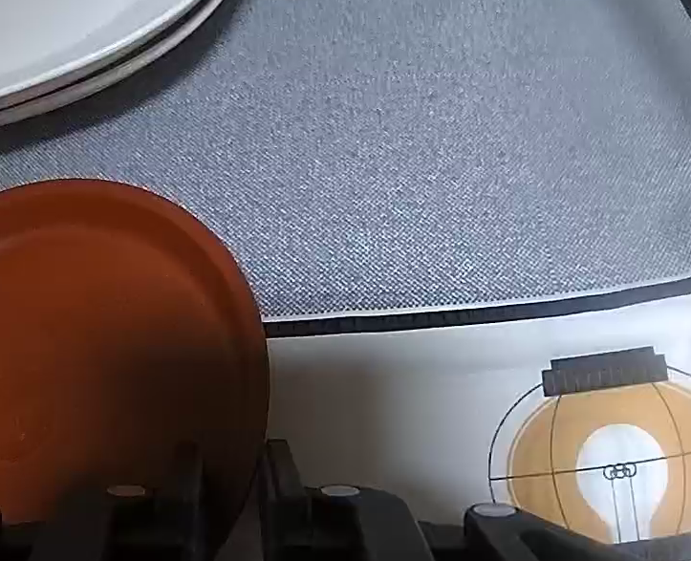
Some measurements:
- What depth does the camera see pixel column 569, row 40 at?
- Around 0.232 m.
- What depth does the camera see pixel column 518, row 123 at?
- Around 0.215 m.
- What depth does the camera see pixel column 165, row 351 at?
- Around 0.162 m.
